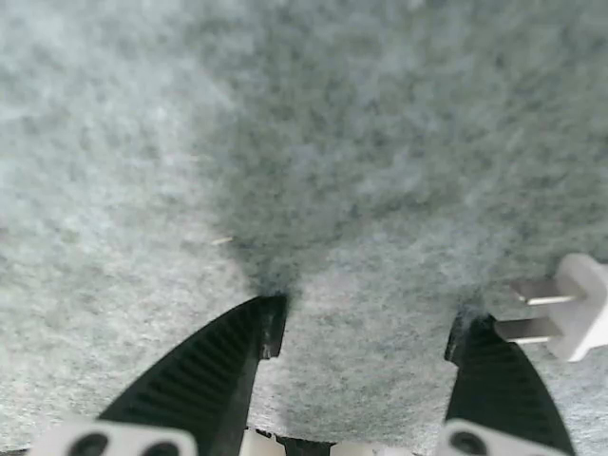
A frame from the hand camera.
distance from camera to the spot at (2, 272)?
4.1 in

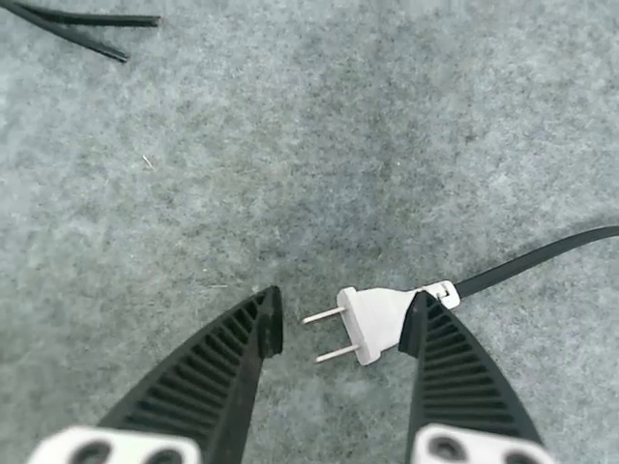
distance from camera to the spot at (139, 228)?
6.2 in

